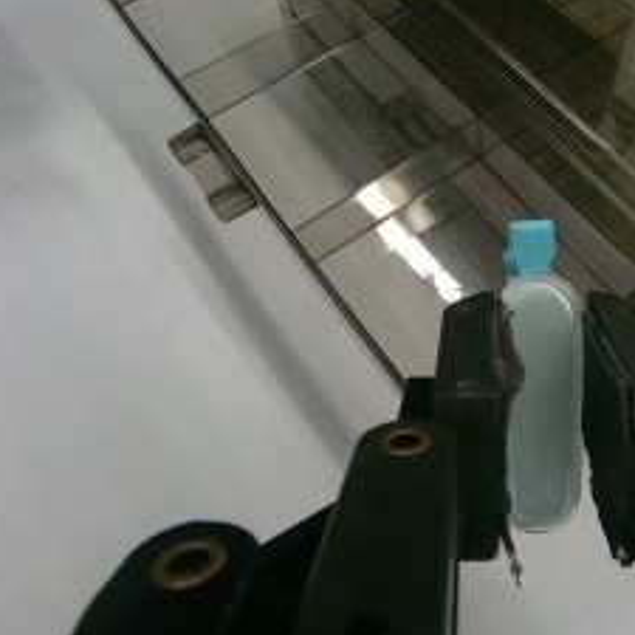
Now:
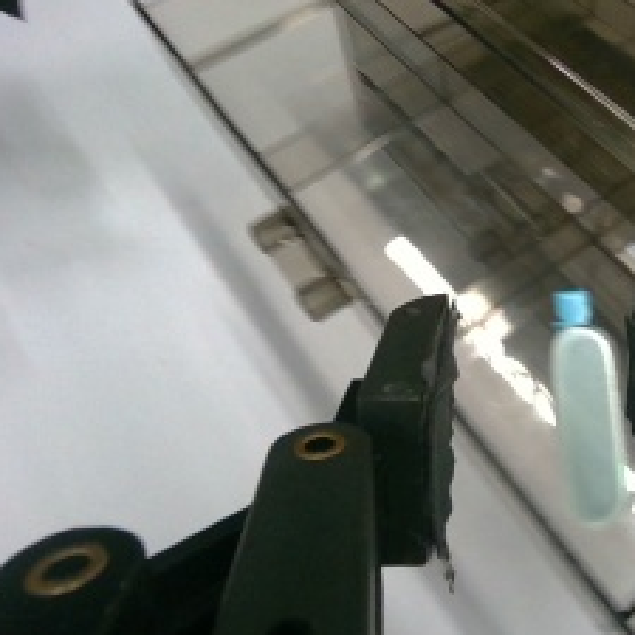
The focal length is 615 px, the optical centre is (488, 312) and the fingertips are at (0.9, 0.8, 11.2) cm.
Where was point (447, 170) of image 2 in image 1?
[364, 99]
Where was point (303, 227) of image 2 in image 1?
[216, 142]
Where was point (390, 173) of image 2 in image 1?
[313, 98]
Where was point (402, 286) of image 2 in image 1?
[318, 197]
